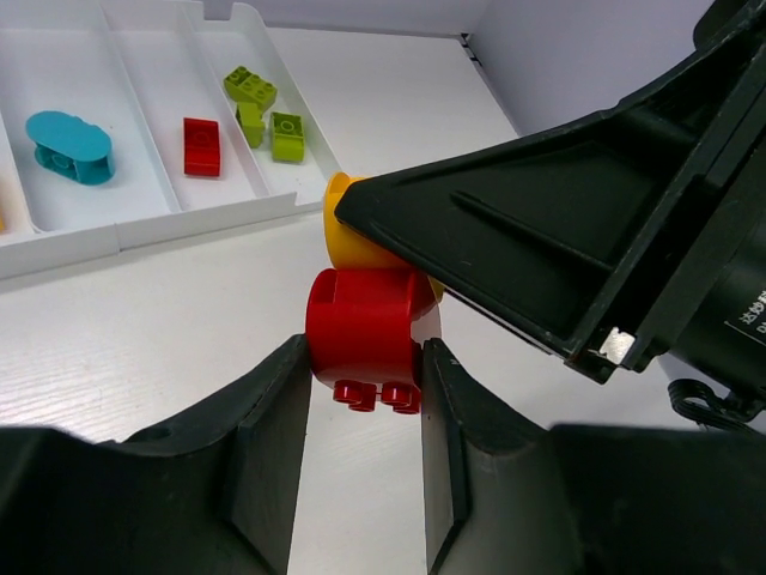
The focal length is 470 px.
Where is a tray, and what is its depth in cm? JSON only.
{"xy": [132, 66], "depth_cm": 46.5}
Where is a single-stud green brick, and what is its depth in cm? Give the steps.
Position in the image: (285, 125)
Endpoints: (271, 137), (303, 137)
Apparent size = 303 - 271 = 32 px
True size ≈ 3.2 cm
Depth = focal length * true size / apparent size = 470 * 3.2 / 32 = 47.0 cm
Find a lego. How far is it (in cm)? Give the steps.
Position in the image: (73, 149)
Endpoints: (58, 172), (82, 121)
Apparent size = sqrt((82 - 58)^2 + (172 - 121)^2) = 56 px
True size ≈ 4.7 cm
Depth = focal length * true size / apparent size = 470 * 4.7 / 56 = 39.4 cm
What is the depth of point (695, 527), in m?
0.03
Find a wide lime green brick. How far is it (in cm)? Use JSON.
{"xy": [245, 86], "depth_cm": 48.3}
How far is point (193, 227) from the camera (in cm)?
39.8
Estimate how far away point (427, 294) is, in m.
0.15
